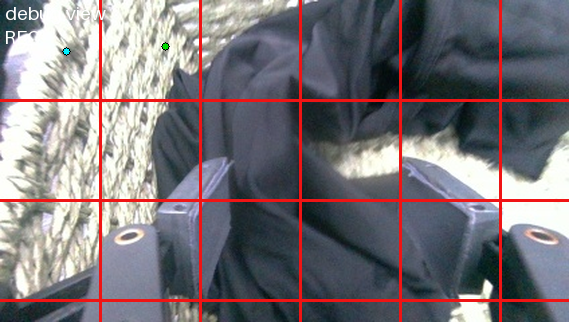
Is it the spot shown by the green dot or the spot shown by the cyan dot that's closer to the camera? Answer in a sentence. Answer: In this photo, of the spot shown by the green dot and the spot shown by the cyan dot, the one closer to the camera is the spot shown by the cyan dot.
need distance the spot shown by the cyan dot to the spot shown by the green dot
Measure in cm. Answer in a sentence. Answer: The direct distance between the spot shown by the cyan dot and the spot shown by the green dot works out to 7.8 cm.
